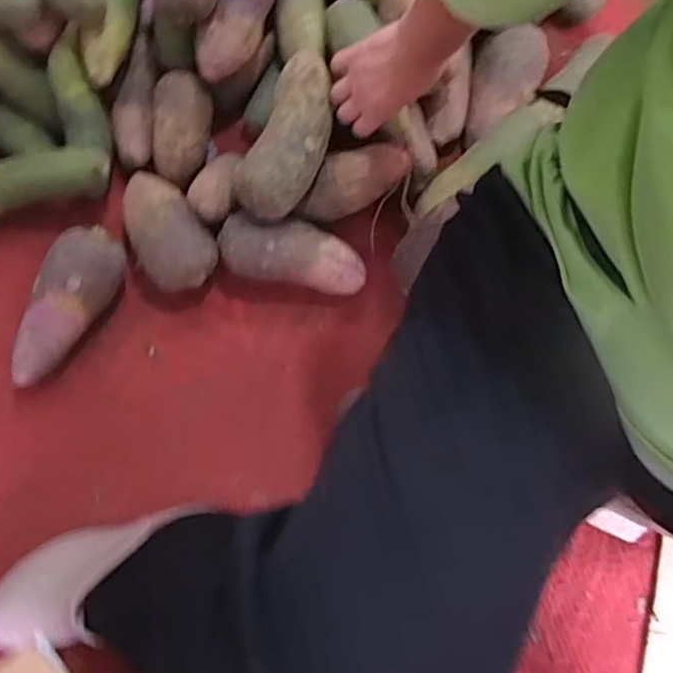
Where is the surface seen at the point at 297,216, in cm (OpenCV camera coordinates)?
(-4.5, -13.2, 66.8)

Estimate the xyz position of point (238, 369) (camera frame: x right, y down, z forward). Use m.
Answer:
(-0.113, 0.037, 0.693)

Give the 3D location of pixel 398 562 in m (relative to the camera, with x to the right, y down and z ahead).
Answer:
(0.031, 0.118, 0.336)

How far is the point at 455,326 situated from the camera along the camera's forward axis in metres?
0.383

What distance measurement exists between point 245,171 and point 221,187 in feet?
0.115

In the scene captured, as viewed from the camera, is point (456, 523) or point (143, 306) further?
point (143, 306)

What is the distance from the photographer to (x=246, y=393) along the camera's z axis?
2.242 feet

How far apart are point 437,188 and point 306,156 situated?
6.88 inches

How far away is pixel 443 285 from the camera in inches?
15.27

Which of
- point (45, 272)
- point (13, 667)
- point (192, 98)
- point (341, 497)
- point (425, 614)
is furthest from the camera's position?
point (192, 98)

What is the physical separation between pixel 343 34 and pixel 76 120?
0.325m

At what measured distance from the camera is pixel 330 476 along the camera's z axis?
1.200 feet

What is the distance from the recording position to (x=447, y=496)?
35.3 cm

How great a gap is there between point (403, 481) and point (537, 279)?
14.0cm

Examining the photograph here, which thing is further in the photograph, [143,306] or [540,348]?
[143,306]

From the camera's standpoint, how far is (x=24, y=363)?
0.611 metres

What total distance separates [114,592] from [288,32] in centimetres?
61.6

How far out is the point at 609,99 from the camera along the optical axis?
32.9 centimetres

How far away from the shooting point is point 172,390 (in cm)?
67.3

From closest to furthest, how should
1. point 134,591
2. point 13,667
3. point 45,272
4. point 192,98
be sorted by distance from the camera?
point 13,667
point 134,591
point 45,272
point 192,98

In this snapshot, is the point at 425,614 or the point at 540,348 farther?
the point at 540,348

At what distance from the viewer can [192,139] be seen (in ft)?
2.261

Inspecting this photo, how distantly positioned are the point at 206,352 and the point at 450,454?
1.300 ft
